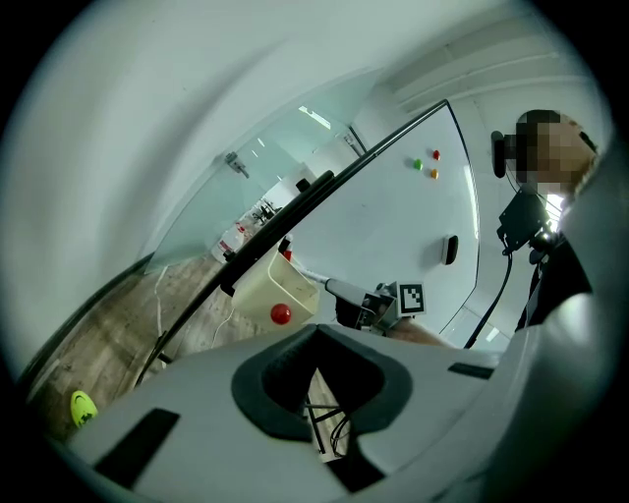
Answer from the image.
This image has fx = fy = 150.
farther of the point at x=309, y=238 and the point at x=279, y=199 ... The point at x=279, y=199.
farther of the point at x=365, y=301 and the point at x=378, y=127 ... The point at x=378, y=127.
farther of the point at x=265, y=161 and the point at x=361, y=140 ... The point at x=361, y=140.
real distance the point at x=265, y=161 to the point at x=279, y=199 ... 1.78 meters.
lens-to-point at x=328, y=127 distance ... 1.20 meters.
